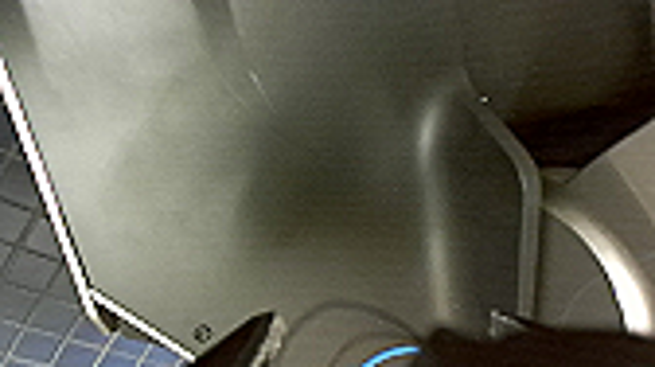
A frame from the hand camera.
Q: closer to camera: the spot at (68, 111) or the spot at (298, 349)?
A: the spot at (68, 111)
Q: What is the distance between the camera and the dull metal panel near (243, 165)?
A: 177 mm
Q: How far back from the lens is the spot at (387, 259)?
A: 210 mm
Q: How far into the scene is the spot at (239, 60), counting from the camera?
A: 169 mm
